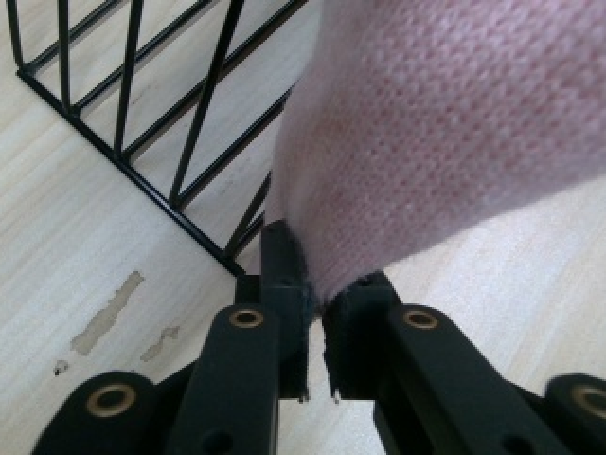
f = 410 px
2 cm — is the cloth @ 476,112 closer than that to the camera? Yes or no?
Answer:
no
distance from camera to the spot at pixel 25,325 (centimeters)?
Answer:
15.8 cm
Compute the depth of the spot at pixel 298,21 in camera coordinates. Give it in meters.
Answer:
0.207 m
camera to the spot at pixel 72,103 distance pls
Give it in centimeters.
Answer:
18.2 cm
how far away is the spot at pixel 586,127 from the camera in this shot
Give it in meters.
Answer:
0.051 m
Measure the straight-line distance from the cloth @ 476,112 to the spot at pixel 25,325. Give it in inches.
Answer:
7.0 in
